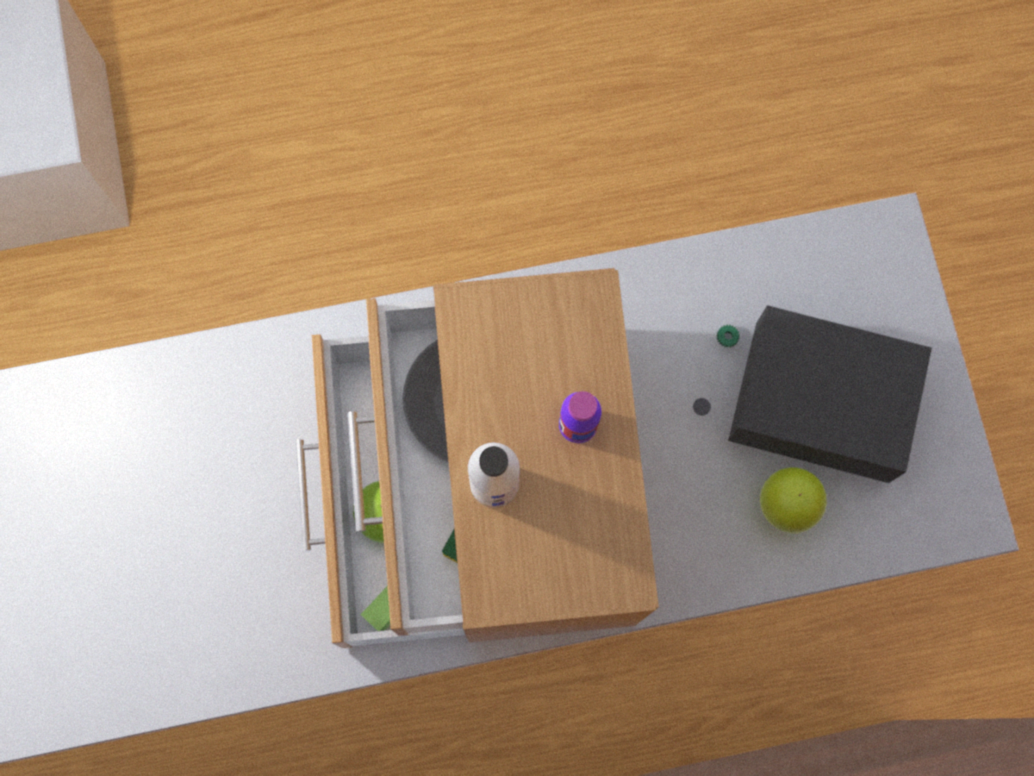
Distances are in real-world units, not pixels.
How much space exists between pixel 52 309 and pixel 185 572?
1.143 metres

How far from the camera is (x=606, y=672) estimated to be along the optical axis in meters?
2.616

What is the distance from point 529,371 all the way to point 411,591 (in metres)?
0.296

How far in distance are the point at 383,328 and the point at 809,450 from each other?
22.16 inches

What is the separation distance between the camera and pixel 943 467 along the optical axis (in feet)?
6.074

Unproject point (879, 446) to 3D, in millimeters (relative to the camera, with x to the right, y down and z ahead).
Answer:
(454, 73, 1771)

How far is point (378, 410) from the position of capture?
1608 mm

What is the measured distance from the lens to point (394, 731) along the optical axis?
2589mm

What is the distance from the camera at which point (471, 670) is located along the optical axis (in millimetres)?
2616

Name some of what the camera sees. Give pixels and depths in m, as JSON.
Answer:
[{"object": "gear", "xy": [725, 341], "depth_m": 1.879}, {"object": "box", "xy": [831, 395], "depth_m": 1.786}]

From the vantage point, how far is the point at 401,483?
1.657 meters

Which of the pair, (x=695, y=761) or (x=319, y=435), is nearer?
(x=319, y=435)

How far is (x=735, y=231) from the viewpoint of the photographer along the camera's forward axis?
1.925 metres

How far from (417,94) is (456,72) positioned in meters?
0.092

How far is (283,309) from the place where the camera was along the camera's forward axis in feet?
9.101

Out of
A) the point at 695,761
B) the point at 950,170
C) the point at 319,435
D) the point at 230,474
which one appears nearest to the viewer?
the point at 319,435

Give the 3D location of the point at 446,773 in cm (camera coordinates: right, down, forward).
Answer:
(-12.8, 70.1, 257.2)

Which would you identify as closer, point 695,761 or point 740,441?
point 740,441
